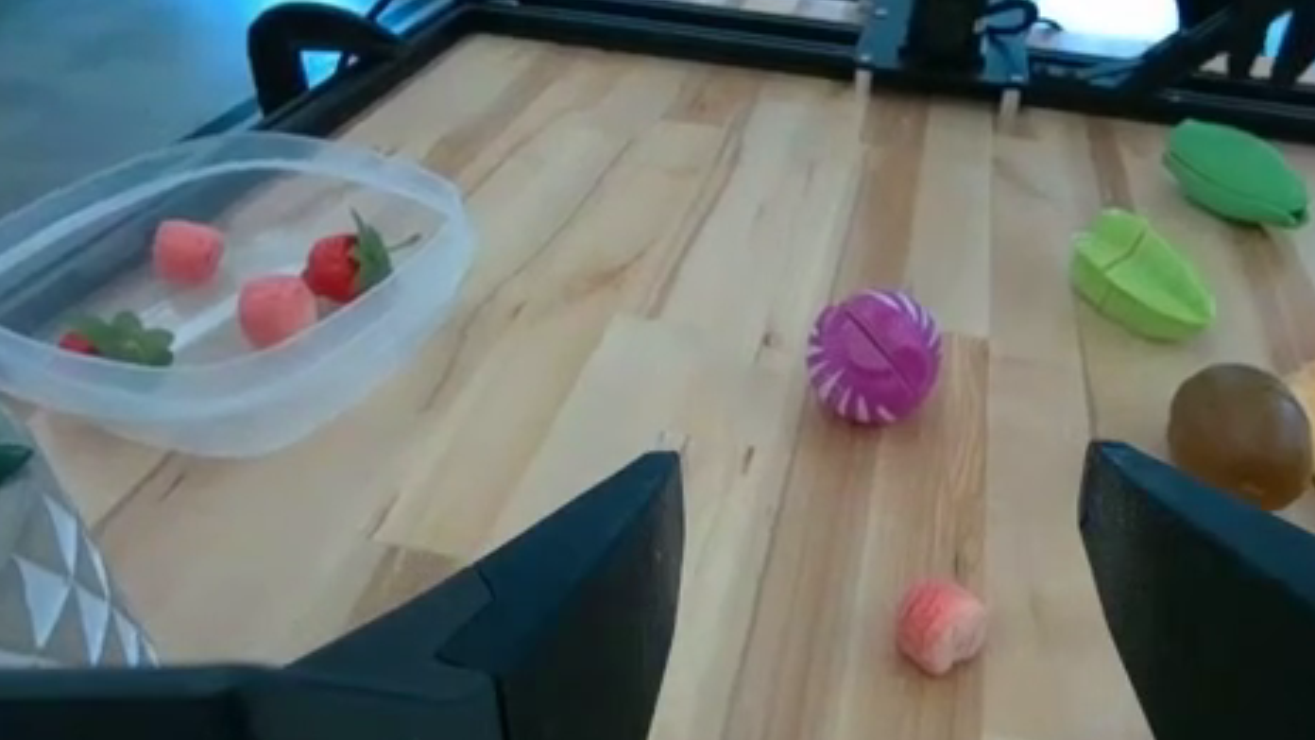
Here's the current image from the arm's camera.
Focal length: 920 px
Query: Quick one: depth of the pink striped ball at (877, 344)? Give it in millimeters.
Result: The pink striped ball at (877, 344) appears at a camera distance of 364 mm.
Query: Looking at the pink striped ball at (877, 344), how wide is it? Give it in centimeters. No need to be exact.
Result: The physical width of the pink striped ball at (877, 344) comes out to 5 cm.
